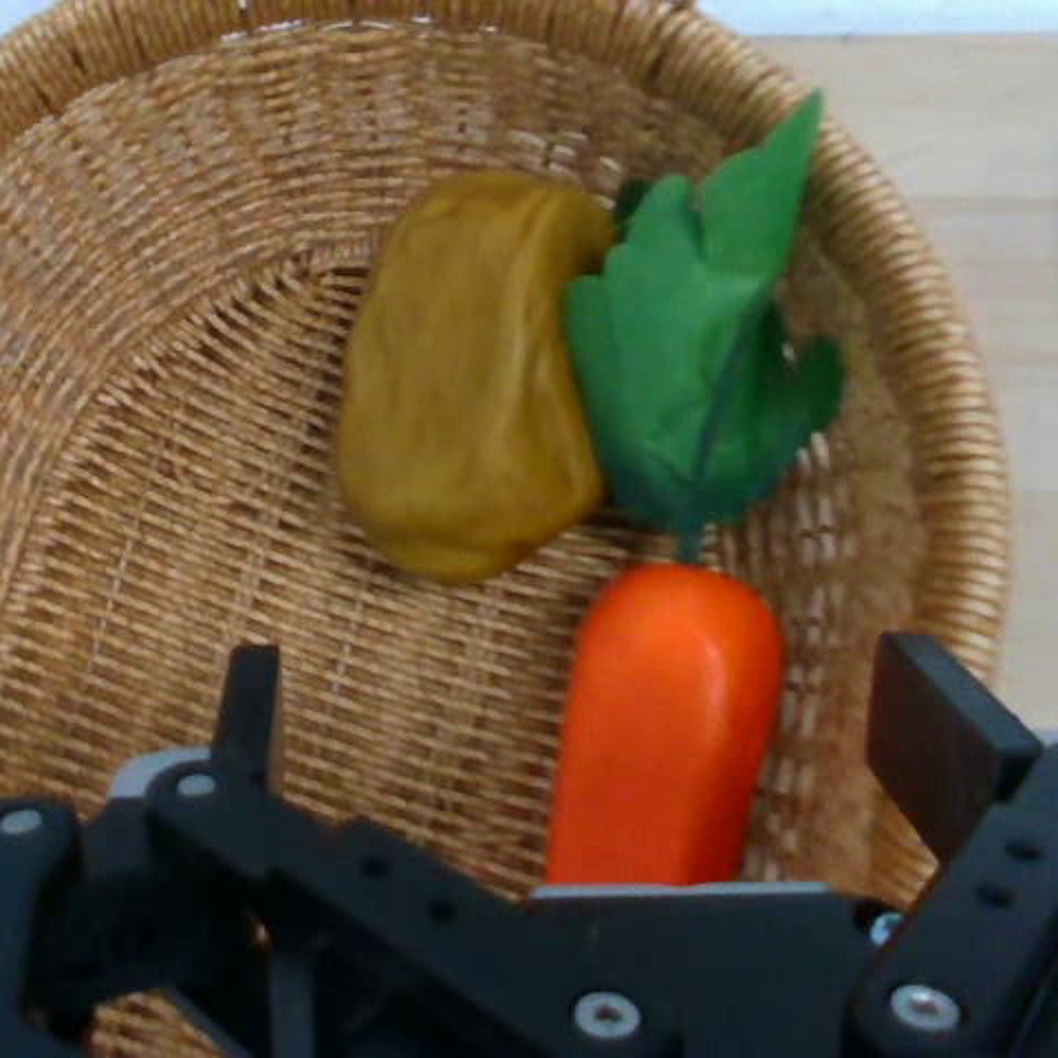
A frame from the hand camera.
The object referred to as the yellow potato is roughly 9.0 centimeters long.
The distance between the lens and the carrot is 26.4 centimeters.
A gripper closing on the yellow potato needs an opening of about 5.1 centimeters.
